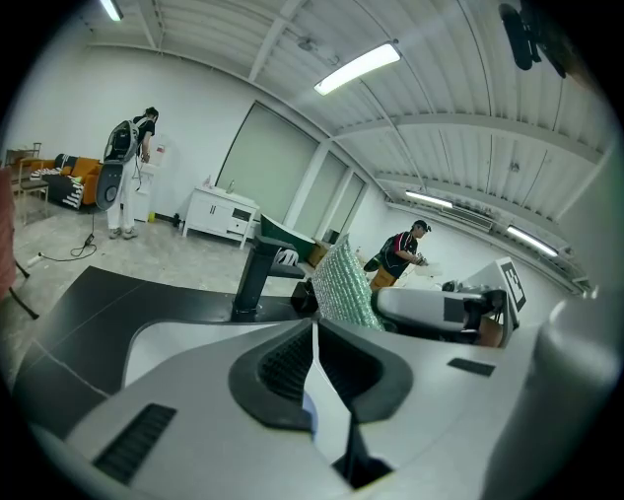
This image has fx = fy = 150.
I'd like the distance from the camera to the green scrubber at [345, 285]. Use a full sentence. Along the camera's viewing axis, the green scrubber at [345, 285] is 0.12m out.
Okay, the spot at pixel [314, 301] versus the spot at pixel [301, 148]: which one's closer to the camera? Use a full sentence. Of the two, the spot at pixel [314, 301] and the spot at pixel [301, 148], the one nearest the camera is the spot at pixel [314, 301].
At what distance from the camera does the spot at pixel [445, 261] appear? Use a full sentence. From the viewpoint of this photo, the spot at pixel [445, 261] is 3.19m away.
Judging from the image, how far is the spot at pixel [445, 261] from the green scrubber at [345, 285]? Use a full sentence. A string stretched from the spot at pixel [445, 261] to the green scrubber at [345, 285] would measure 4.67m.
Can you tell me whether the spot at pixel [336, 187] or the spot at pixel [241, 190] is closer to the camera? Use a full sentence. Between the spot at pixel [336, 187] and the spot at pixel [241, 190], the one closer to the camera is the spot at pixel [241, 190].
How far is the spot at pixel [241, 190] from the spot at pixel [314, 301]? Use a full sentence. The Euclidean distance from the spot at pixel [241, 190] to the spot at pixel [314, 301] measures 2.72m.
